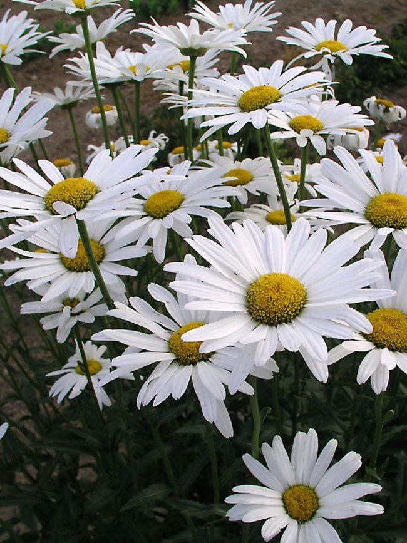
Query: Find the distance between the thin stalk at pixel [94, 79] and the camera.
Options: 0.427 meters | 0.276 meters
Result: 0.427 meters
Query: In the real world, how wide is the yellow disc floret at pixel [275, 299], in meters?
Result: 0.022 meters
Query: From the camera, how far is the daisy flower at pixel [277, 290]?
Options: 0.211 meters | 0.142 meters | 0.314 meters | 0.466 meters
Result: 0.314 meters
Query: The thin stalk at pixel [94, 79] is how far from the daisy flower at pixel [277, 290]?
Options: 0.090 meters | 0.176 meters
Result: 0.176 meters
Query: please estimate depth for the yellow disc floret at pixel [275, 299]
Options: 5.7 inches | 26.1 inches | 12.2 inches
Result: 12.2 inches
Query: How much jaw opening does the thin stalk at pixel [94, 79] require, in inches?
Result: 0.1 inches
